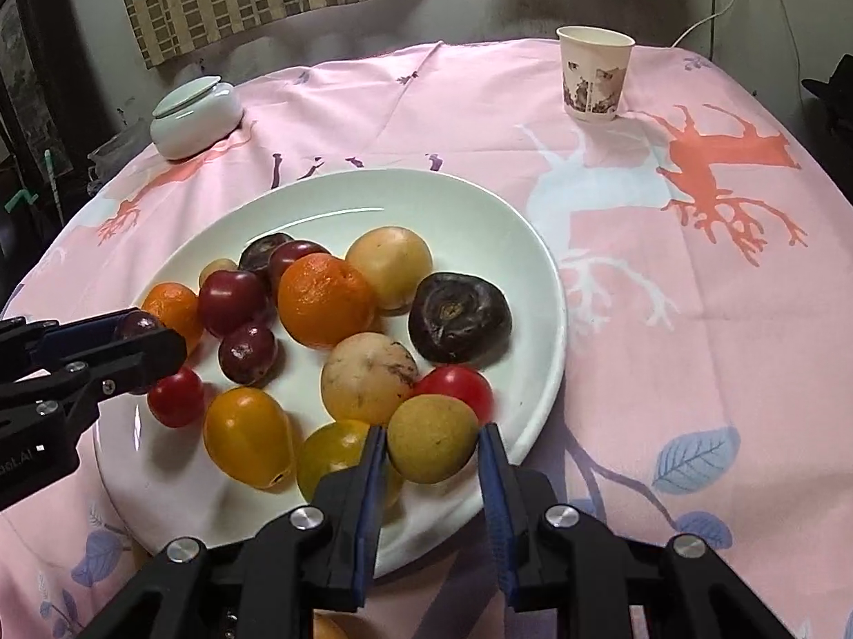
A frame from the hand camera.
Prompt: Estimate the small yellow fruit near (x=432, y=432)'s real width, not how big it looks in the image. Tell me briefly.
Response: 1.0 in or so.

Prompt: whats closer to the camera the paper cup or the small yellow fruit near (x=432, y=432)
Tell me briefly.
Response: The closer one is the small yellow fruit.

Prompt: What's the distance to the white jar from the camera position? Tell me briefly.
Response: Its depth is about 17.2 in.

Prompt: How far off is the white oval plate from whoever took this picture? Tell me briefly.
Response: That's 6.6 in.

